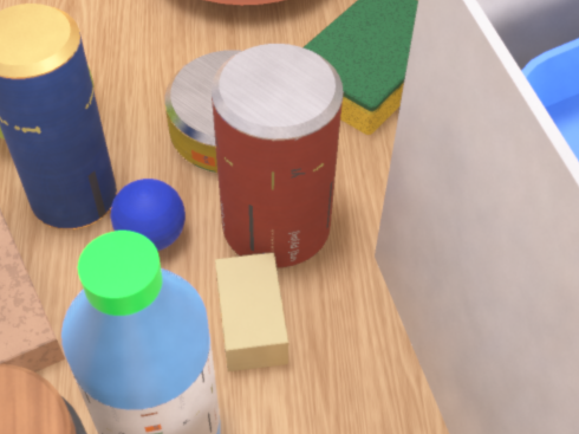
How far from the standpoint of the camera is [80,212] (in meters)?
0.507

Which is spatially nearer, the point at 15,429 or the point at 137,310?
the point at 15,429

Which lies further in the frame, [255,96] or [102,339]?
[255,96]

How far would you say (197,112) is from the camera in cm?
53.4

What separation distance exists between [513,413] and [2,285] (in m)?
0.278

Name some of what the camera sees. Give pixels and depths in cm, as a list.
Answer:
- bottle (143, 361): 33.6 cm
- block (252, 312): 46.1 cm
- ball (149, 212): 48.2 cm
- can (47, 112): 43.9 cm

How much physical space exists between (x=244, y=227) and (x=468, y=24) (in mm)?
201

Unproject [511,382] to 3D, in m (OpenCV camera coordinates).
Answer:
(0.092, 0.069, 0.353)

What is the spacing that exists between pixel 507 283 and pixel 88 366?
0.554ft

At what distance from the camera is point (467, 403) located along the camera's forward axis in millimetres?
411

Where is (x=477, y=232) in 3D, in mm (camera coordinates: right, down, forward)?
(78, 6, 353)

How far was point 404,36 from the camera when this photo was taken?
1.928 ft

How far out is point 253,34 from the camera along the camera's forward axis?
24.76 inches

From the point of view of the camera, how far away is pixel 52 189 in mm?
487

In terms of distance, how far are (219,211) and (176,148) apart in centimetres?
5.4

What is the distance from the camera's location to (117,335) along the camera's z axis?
330 millimetres

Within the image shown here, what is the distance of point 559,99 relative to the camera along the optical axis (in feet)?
1.231
